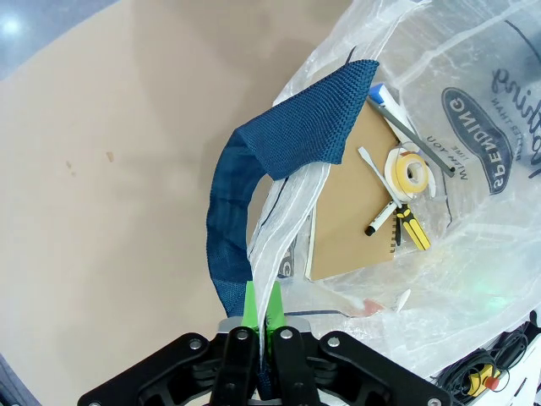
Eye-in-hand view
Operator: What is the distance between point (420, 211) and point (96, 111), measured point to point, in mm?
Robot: approx 319mm
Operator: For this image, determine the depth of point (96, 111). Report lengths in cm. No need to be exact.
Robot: Approximately 24cm.
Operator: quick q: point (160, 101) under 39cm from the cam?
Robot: Yep
